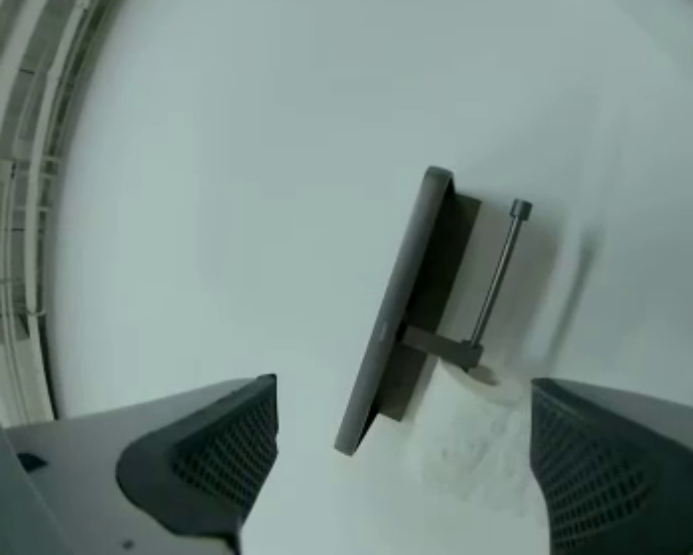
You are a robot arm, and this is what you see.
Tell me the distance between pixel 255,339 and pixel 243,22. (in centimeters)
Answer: ~59.5 centimeters
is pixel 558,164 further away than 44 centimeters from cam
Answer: no
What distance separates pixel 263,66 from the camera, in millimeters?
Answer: ~442 millimeters
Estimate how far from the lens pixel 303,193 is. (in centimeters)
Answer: ~41.8 centimeters
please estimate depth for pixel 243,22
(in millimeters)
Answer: ~464 millimeters
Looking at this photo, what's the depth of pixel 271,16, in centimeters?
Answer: ~43.0 centimeters
